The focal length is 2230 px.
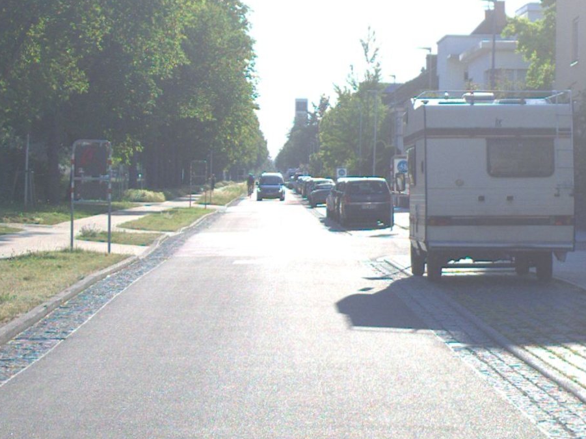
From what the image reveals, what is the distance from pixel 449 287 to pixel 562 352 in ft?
37.4

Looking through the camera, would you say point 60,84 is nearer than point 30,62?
No

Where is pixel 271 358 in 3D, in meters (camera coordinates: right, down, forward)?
(-0.19, 1.20, 19.44)

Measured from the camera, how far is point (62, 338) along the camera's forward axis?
22247 millimetres

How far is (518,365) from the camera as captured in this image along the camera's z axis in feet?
64.6

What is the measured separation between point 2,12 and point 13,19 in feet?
3.21

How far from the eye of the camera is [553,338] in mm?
22805

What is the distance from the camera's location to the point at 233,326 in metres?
23.8

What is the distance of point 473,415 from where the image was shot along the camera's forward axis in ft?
49.2

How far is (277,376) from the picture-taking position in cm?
1764

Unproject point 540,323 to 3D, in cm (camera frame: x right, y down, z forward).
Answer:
(274, 114, 2463)

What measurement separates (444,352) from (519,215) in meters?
11.1

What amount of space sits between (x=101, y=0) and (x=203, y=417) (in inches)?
1995

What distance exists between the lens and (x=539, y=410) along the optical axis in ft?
51.2

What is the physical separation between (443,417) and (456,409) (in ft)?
2.01

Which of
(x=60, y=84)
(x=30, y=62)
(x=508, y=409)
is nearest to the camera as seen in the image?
(x=508, y=409)

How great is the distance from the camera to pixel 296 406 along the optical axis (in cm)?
1533

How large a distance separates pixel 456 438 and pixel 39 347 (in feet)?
27.2

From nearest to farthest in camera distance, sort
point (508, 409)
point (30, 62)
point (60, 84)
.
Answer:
point (508, 409)
point (30, 62)
point (60, 84)

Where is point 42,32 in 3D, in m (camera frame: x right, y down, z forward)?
(-7.33, -5.44, 65.11)

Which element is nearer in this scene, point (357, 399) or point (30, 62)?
point (357, 399)

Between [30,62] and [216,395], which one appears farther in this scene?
[30,62]

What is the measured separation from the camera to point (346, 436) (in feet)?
43.6
